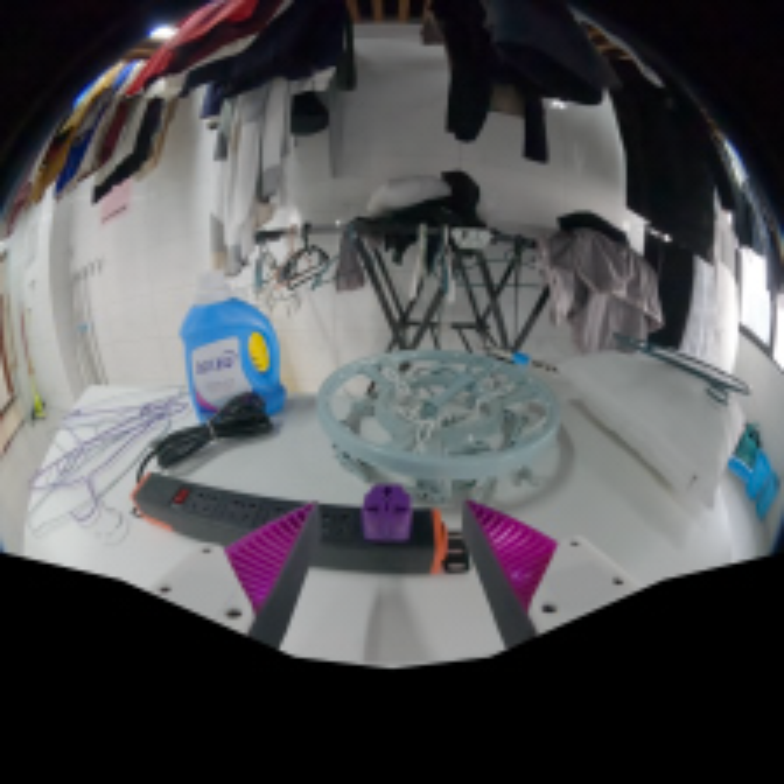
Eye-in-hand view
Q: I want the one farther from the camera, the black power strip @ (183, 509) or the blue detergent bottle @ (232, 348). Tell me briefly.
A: the blue detergent bottle
